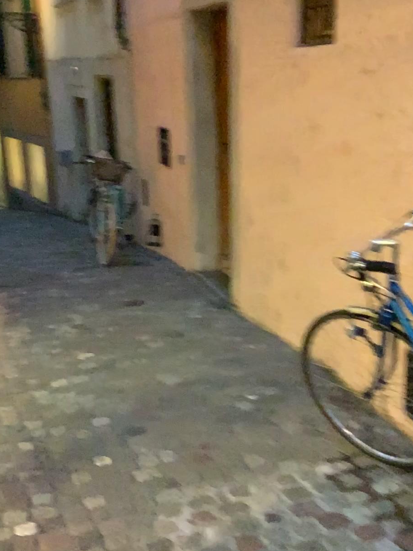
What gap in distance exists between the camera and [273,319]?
463 cm

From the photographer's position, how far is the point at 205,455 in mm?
2917

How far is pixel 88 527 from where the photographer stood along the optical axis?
7.97 ft

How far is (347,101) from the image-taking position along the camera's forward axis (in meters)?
3.38

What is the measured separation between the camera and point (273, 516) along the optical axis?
2449mm

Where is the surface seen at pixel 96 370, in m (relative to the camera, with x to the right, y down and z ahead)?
(-0.62, 0.53, 3.99)

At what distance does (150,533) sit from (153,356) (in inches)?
72.9

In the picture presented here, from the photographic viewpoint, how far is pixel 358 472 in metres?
2.72

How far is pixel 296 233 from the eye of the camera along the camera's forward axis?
4.13 m

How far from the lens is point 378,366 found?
8.97ft

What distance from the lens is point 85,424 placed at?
10.7 ft

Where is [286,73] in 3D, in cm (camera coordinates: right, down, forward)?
(46, -115, 411)

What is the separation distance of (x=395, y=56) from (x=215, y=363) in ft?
6.19

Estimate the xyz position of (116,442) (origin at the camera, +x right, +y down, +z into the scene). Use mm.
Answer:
(-388, 716, 3085)

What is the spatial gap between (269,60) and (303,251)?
1216mm
